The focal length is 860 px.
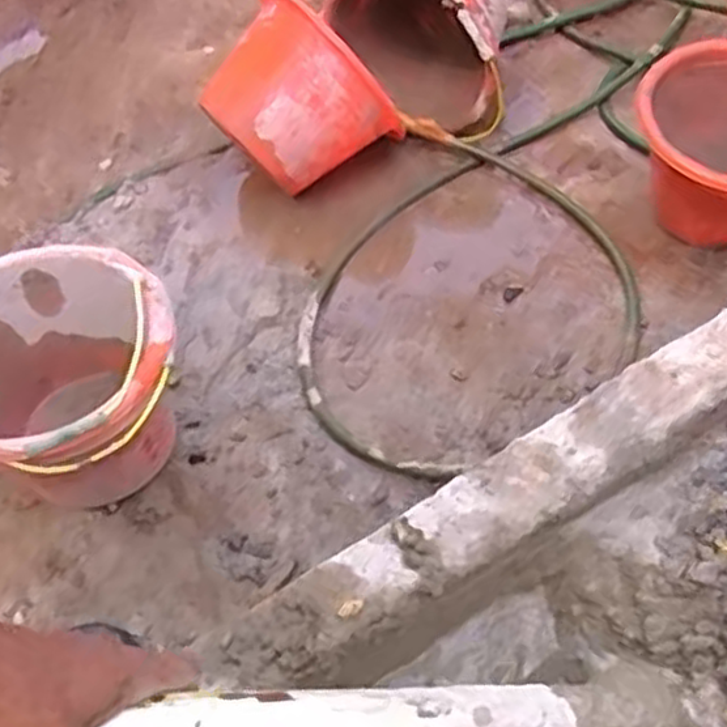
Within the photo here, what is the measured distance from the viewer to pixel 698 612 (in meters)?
0.757

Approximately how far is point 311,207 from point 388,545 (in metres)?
0.706

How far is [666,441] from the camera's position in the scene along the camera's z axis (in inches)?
30.18

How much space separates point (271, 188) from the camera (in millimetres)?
1338

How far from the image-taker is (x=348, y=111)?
1.152 metres

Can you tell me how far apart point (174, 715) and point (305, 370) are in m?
0.702

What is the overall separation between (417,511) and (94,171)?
2.773 feet

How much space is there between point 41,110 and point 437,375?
78.8 cm

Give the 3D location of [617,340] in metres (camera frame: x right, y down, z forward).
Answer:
(0.321, -0.029, 1.045)

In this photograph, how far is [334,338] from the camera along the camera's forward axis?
1.149 m

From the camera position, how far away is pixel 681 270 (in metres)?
1.124

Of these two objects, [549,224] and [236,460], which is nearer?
[236,460]

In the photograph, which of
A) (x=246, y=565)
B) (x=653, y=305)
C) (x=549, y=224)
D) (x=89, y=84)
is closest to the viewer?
(x=246, y=565)

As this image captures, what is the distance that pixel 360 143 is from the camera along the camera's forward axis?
1190 mm

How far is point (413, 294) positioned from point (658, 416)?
1.566 ft

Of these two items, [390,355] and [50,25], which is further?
[50,25]

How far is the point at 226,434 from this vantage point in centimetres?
108.0

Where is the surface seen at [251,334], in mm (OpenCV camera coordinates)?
(-142, -37, 1163)

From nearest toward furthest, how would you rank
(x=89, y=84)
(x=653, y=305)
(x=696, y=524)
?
(x=696, y=524), (x=653, y=305), (x=89, y=84)

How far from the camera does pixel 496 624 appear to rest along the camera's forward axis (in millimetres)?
825

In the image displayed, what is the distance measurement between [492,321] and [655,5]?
2.307 feet

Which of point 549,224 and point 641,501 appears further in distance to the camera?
point 549,224

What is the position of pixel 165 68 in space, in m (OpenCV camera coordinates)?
(-0.305, -0.464, 1.432)
